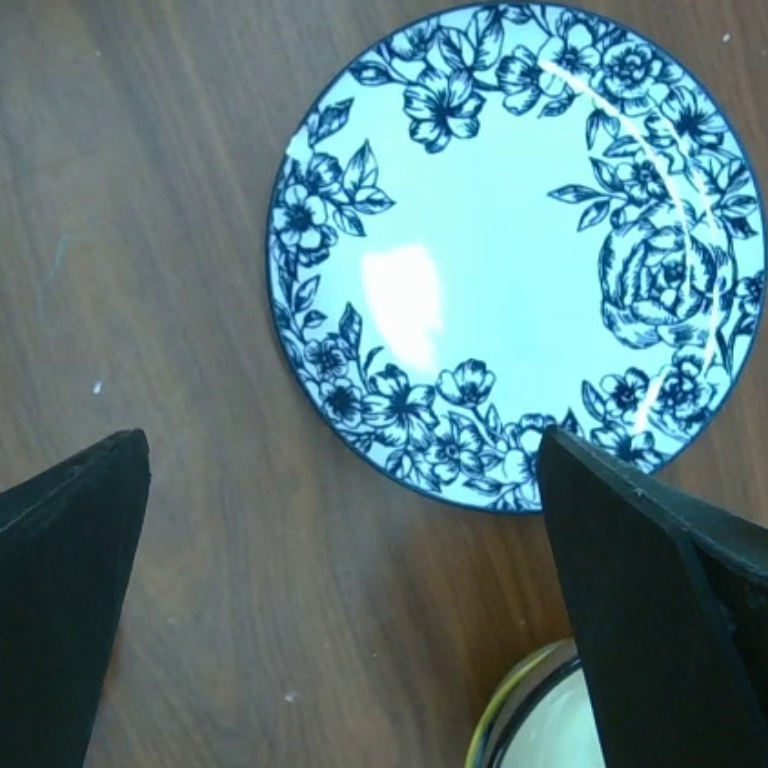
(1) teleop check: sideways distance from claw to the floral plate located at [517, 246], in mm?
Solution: right by 76 millimeters
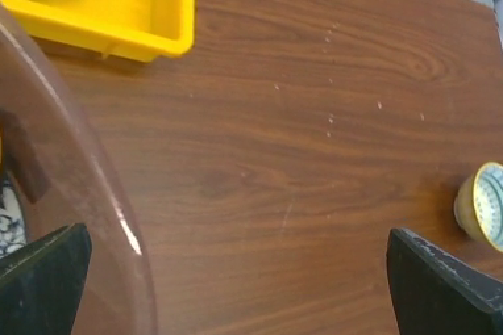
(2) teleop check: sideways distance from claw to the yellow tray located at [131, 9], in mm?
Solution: left by 116 millimeters
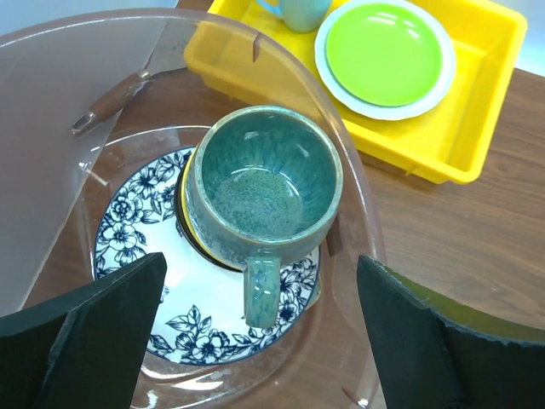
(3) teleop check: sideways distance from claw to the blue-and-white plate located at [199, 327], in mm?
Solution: left by 65 millimeters
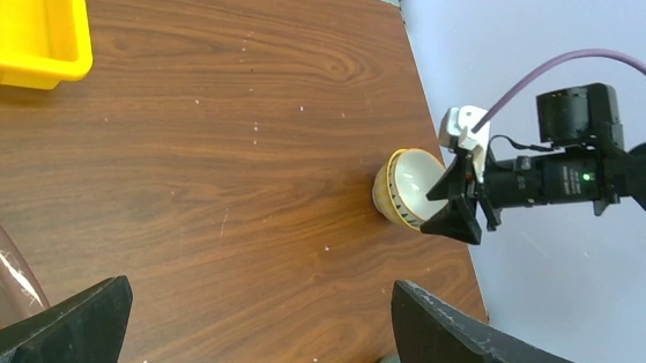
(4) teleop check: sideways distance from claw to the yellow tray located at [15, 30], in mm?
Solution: left by 226 millimeters
